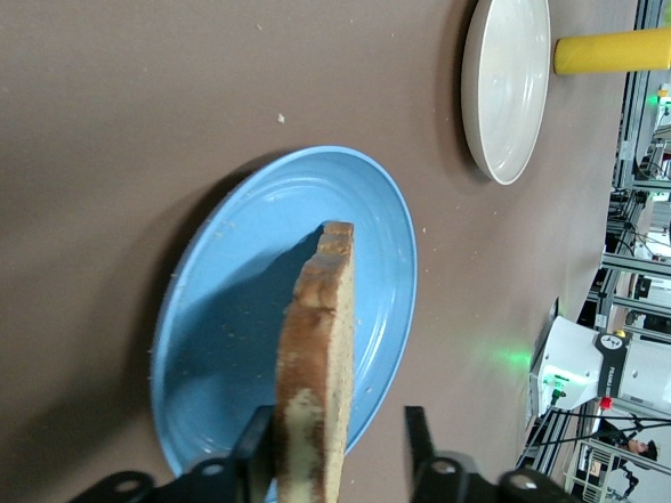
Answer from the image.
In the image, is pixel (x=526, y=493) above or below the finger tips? Below
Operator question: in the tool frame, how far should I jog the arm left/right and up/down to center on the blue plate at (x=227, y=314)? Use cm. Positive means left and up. (6.1, 3.0)
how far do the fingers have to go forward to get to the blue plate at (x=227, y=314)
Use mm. 61
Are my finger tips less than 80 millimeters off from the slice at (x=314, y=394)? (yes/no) Yes
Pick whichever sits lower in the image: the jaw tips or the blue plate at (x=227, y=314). The jaw tips
